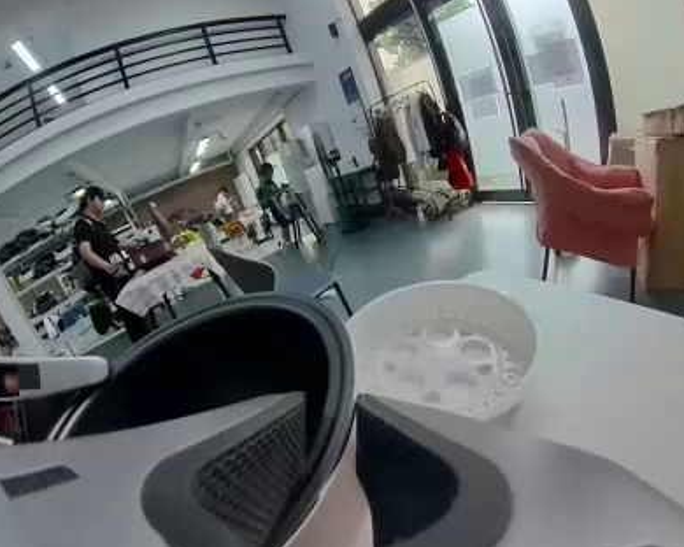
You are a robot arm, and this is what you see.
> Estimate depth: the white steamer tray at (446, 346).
about 0.28 m
